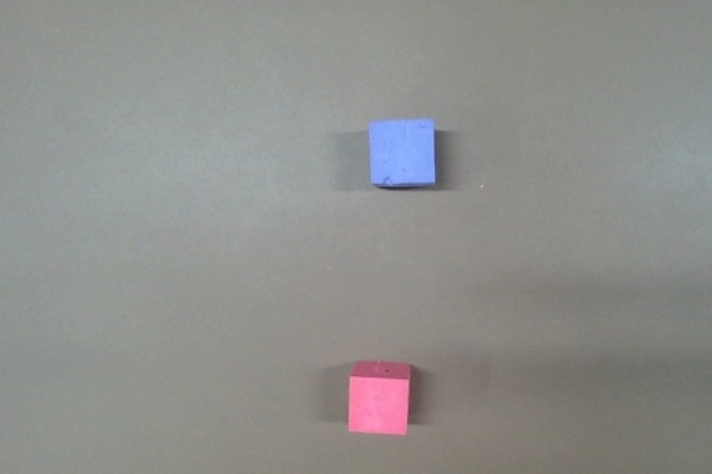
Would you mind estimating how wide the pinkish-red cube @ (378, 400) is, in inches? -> 2.4 in
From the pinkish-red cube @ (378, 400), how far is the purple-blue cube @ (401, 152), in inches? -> 9.6 in
